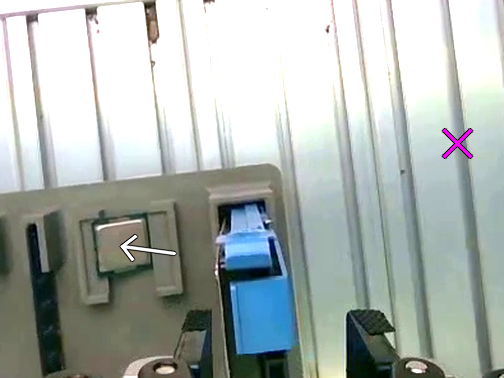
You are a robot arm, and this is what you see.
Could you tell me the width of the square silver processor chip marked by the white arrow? 3.2 cm
